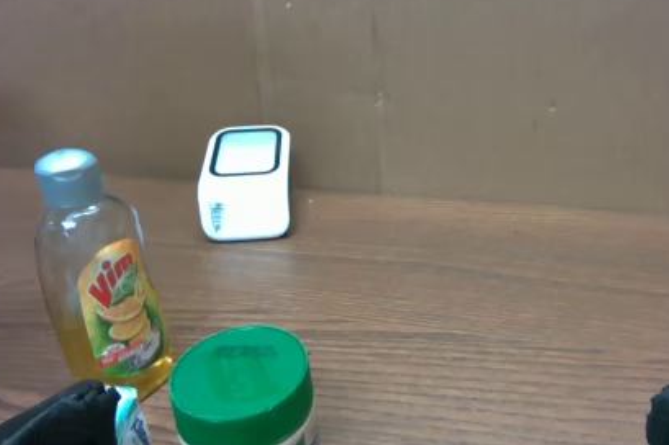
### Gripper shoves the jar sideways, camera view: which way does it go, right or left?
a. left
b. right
a.

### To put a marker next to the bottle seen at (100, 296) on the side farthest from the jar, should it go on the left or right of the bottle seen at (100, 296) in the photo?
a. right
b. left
b.

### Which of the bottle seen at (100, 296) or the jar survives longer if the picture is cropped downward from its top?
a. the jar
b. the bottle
a.

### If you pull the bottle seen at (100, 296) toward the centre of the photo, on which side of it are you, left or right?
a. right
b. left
a.

